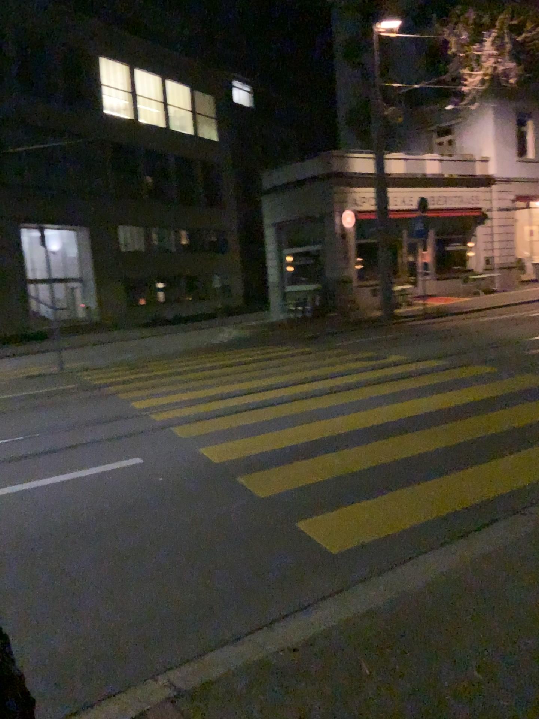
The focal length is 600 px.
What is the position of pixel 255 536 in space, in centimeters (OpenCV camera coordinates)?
(-9, 125, 407)

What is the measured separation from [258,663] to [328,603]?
2.13 feet

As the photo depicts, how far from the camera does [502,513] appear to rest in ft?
13.6

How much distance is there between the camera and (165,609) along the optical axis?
3266 mm

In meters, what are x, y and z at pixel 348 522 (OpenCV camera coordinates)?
(0.55, 1.18, 4.16)

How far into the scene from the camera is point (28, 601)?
11.2ft

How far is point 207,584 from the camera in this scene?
350cm

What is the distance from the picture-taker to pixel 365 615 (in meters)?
2.98

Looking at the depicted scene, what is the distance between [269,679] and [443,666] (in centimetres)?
73

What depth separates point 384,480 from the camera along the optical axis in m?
4.84

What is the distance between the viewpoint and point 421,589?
10.5 feet

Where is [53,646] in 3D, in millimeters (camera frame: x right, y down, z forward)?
(-1072, 1467, 2996)

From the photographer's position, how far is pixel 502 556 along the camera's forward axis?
11.5 feet

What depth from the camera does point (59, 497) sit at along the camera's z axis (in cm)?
490
